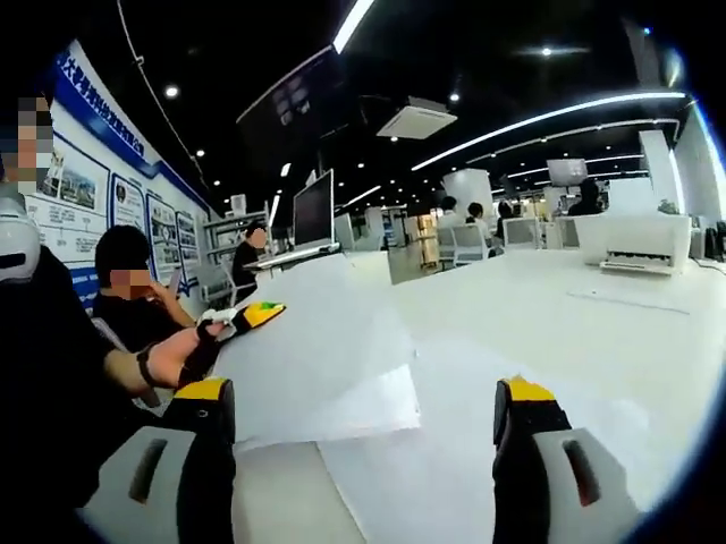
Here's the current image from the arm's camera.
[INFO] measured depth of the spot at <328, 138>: 70.4 centimeters
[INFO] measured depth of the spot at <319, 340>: 19.4 centimeters
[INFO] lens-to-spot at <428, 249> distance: 480.4 centimeters
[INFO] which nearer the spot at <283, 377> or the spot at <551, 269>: The spot at <283, 377>
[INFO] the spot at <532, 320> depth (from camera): 28.3 centimeters
